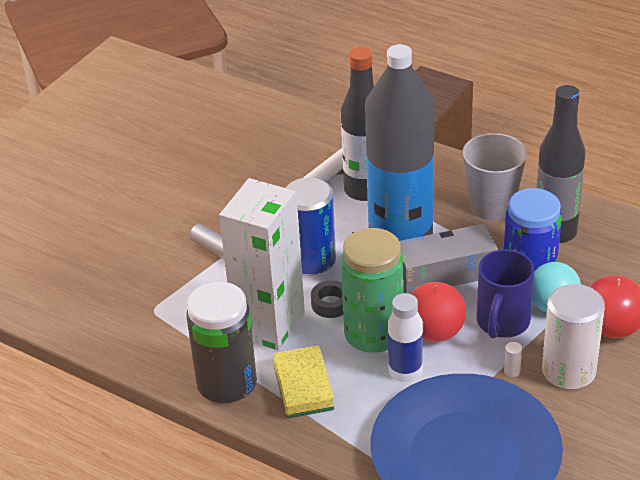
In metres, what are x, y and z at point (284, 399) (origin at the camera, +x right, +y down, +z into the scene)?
(-0.043, 0.192, 1.686)

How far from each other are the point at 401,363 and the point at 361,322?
0.236 ft

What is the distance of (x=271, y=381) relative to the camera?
1740 mm

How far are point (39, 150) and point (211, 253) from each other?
14.48 inches

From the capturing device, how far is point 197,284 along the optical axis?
1.878 m

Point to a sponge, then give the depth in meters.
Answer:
(303, 382), 1.704 meters

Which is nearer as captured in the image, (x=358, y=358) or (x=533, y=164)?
(x=358, y=358)

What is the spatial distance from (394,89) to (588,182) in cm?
182.8

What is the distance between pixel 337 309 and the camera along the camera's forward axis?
5.941 feet

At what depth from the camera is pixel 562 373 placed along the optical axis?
66.49 inches

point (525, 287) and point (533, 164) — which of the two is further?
point (533, 164)

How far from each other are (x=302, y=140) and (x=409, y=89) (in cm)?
40.0

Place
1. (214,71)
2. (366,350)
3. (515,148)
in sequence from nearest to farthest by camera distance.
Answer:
1. (366,350)
2. (515,148)
3. (214,71)

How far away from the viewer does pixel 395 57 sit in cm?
171.0

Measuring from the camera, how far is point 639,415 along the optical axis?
5.490ft

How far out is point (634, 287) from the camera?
5.700 feet

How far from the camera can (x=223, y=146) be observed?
2.102 meters

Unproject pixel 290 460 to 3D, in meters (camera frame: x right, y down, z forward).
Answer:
(-0.035, 0.259, 1.646)
